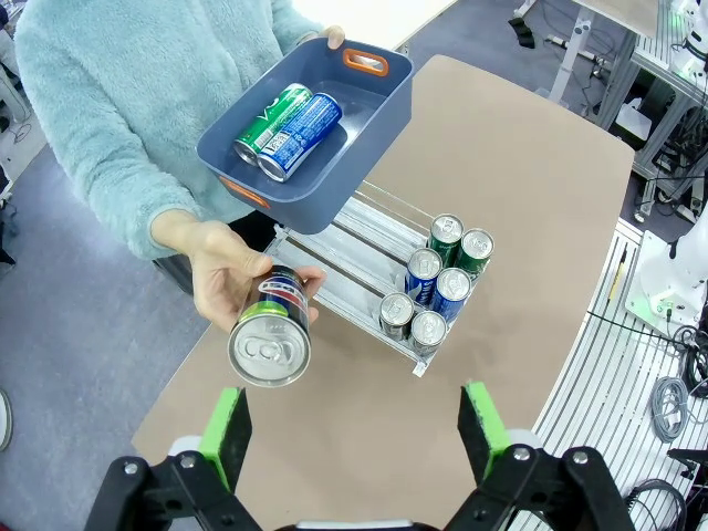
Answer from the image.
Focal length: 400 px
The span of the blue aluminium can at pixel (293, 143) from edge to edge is 5 cm.
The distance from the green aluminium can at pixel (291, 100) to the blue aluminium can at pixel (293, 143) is 8 cm.
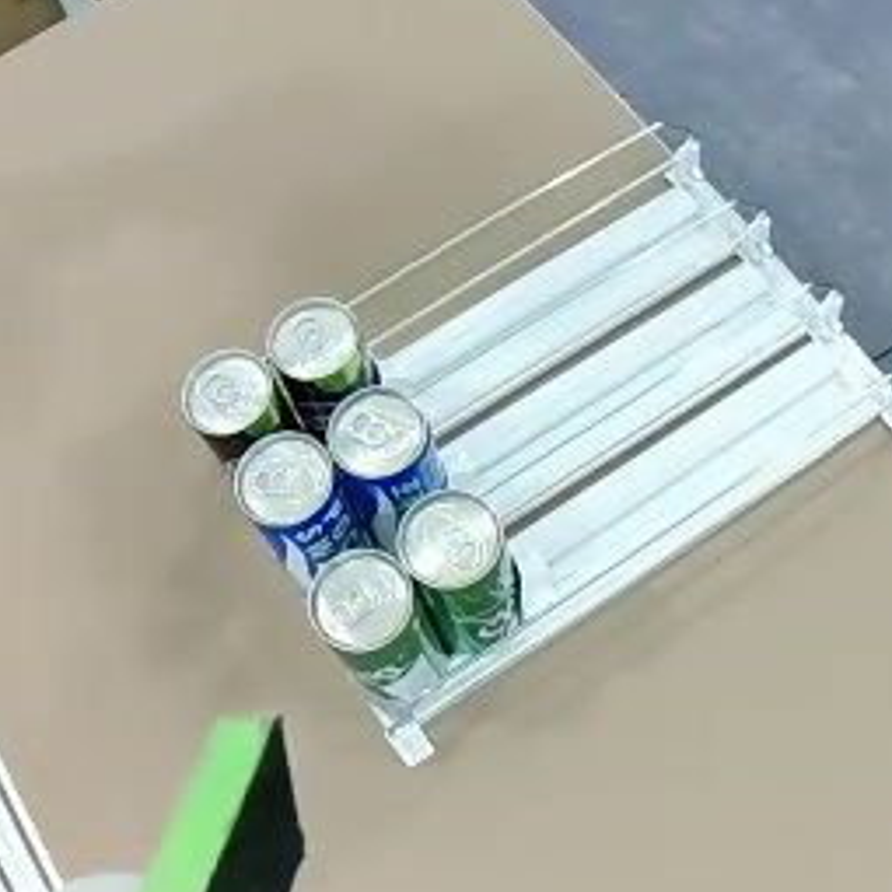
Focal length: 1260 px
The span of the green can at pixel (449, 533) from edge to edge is 5 cm.
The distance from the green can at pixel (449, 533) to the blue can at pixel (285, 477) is 9 cm.
